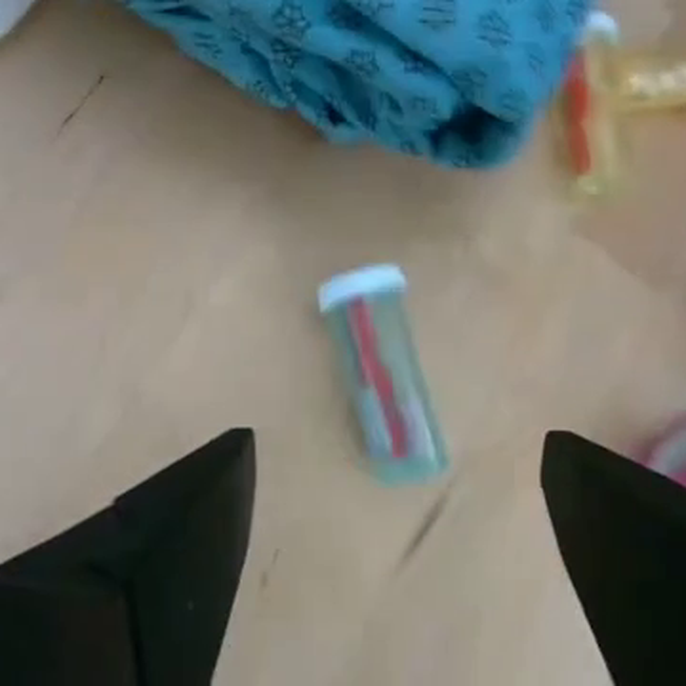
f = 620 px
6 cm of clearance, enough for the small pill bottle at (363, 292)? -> Yes
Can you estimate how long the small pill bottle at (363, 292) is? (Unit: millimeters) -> 73 mm
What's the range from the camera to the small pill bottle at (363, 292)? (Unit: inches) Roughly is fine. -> 8 in
